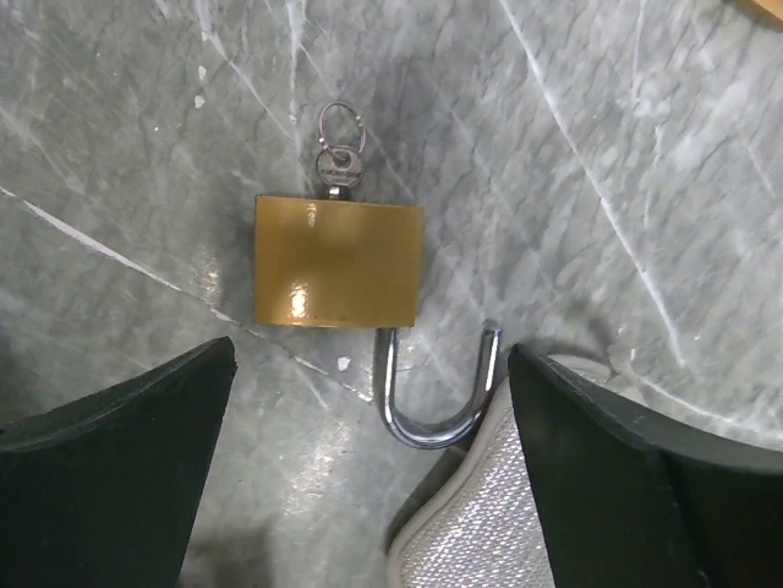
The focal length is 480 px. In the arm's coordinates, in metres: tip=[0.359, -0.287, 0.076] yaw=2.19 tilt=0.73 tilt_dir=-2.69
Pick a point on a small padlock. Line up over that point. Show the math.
Small padlock: at (338, 262)
Spot straight below the gripper: (358, 321)
Error right in the picture ≈ -0.008 m
Error up in the picture ≈ 0.024 m
Picture right, in the arm's axes = (cos(yaw), sin(yaw)) = (cos(2.19), sin(2.19)) = (-0.580, 0.814)
Picture up, in the arm's axes = (-sin(yaw), cos(yaw)) = (-0.814, -0.580)
Move = error right × picture right + error up × picture up = -0.008 × (-0.580, 0.814) + 0.024 × (-0.814, -0.580) = (-0.015, -0.020) m
Goal = tip + move = (0.359, -0.287) + (-0.015, -0.020) = (0.344, -0.307) m
Distance to move = √((-0.015)² + (-0.020)²) = 0.025 m
Lined up before moving (within 0.02 m)? 0.025 ≥ 0.02, so no
